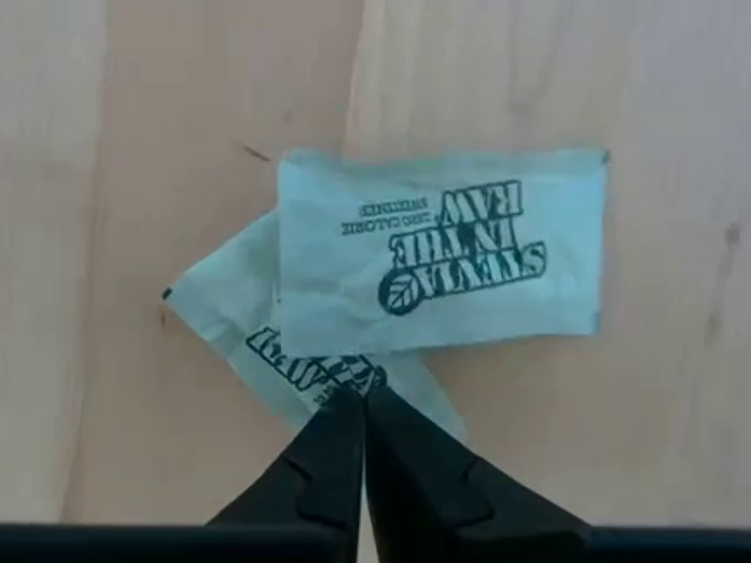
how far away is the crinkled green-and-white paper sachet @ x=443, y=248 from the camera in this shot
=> 10.4 cm
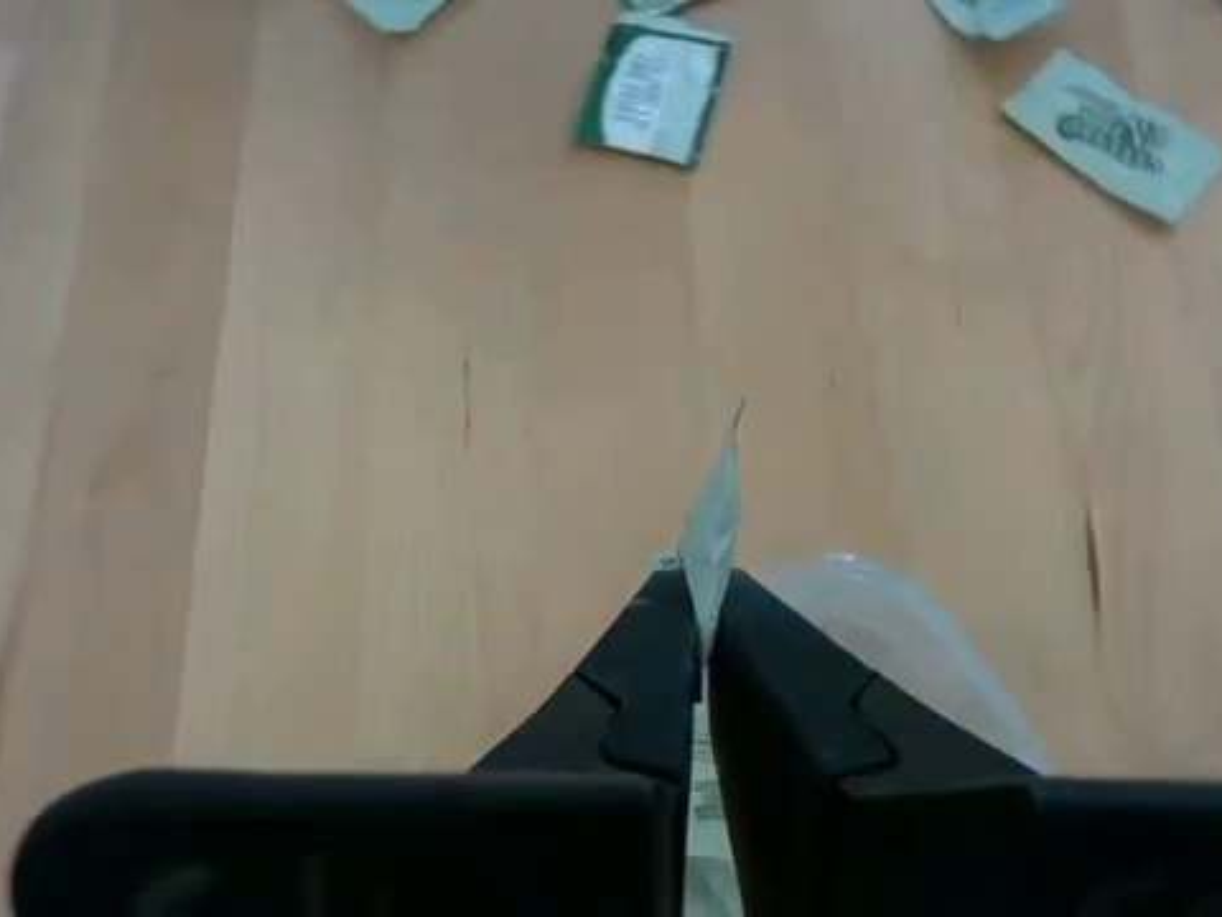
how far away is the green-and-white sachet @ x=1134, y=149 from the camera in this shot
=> 24.3 cm
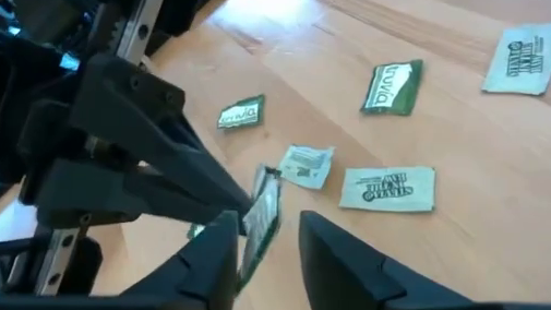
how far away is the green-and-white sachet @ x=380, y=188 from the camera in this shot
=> 25.0 cm
